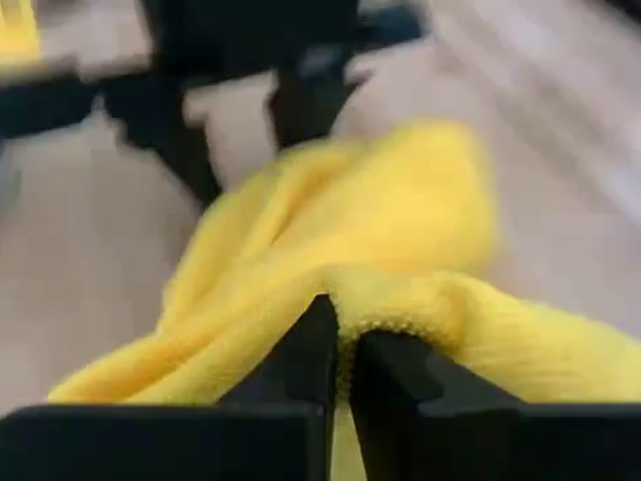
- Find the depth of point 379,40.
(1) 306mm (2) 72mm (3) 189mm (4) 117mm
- (3)
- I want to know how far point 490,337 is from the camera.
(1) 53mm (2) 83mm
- (2)
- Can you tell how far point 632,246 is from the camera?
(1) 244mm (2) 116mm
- (1)
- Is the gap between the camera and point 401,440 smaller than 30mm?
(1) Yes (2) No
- (2)
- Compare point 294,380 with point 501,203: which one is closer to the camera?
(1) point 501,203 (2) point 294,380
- (2)
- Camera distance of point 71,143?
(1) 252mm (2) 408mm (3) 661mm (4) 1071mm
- (1)
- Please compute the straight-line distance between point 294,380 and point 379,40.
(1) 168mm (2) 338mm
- (1)
